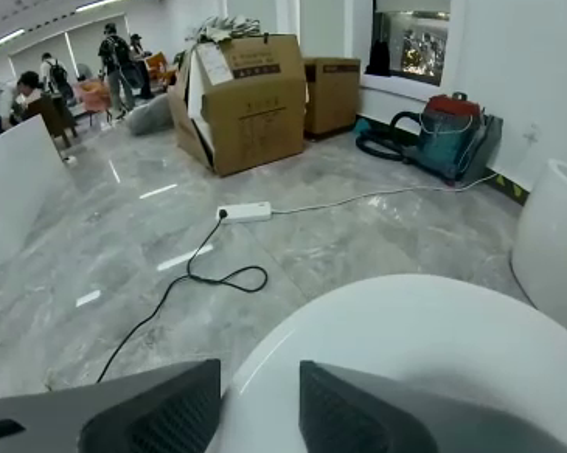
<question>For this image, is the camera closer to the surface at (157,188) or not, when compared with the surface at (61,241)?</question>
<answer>No.</answer>
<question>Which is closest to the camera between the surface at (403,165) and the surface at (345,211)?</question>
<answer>The surface at (345,211).</answer>
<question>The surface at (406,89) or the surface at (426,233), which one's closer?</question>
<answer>The surface at (426,233).</answer>
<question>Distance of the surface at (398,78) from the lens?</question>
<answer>1.55 metres.</answer>
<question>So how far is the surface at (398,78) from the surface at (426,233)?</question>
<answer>1.36 metres.</answer>
